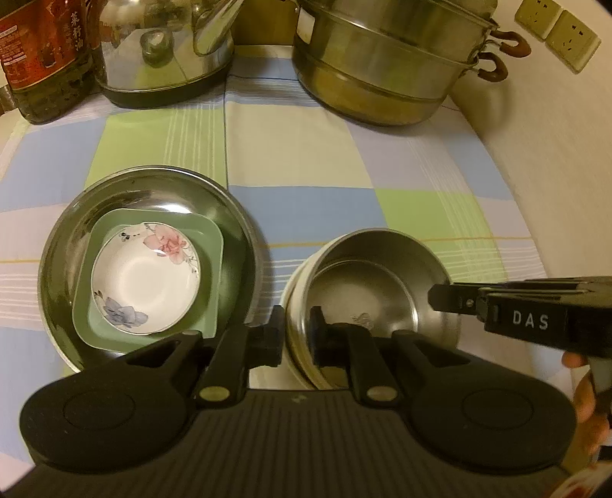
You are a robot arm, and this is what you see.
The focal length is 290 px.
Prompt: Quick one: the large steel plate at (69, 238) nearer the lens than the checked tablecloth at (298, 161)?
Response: Yep

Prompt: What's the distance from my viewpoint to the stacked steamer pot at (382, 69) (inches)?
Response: 11.2 inches

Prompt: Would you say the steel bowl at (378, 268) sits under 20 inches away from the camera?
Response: Yep

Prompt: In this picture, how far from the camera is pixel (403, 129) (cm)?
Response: 39.8 centimeters

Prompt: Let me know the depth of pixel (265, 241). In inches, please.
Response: 10.7 inches

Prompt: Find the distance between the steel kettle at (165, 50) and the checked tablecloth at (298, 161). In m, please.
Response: 0.229 meters

